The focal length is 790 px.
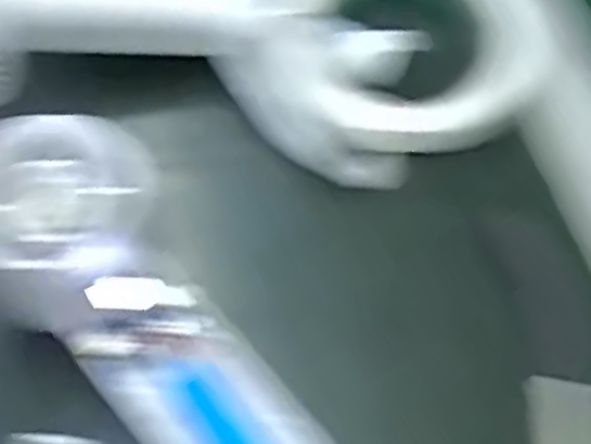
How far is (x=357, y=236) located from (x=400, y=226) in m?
0.017

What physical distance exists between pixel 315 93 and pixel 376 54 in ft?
0.104

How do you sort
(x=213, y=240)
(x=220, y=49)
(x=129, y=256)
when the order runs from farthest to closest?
(x=220, y=49) → (x=213, y=240) → (x=129, y=256)

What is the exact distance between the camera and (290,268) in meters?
0.302

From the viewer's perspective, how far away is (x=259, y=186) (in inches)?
12.23

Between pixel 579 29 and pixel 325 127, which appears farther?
pixel 579 29

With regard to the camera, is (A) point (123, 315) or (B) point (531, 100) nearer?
(A) point (123, 315)

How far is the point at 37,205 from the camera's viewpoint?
0.257m

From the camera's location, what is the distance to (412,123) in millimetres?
320

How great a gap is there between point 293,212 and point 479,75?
9.4 centimetres

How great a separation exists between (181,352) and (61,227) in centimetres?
5.6

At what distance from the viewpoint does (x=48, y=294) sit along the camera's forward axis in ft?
0.802

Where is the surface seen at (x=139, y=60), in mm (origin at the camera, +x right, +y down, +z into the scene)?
(-67, -69, 335)

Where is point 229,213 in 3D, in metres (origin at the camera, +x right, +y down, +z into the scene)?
(-0.026, -0.003, 0.305)

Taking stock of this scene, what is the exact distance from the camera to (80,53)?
0.329 meters

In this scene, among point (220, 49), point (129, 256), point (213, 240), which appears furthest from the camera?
point (220, 49)

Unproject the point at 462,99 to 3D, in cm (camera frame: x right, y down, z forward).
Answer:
(6.6, -4.9, 32.1)

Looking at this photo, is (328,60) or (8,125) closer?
(8,125)

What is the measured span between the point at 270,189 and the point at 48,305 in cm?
10.1

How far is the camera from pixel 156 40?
0.324 metres

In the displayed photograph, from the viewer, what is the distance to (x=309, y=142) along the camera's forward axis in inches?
12.29

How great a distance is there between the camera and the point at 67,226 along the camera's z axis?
25.4 cm

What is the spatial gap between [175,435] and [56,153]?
100mm
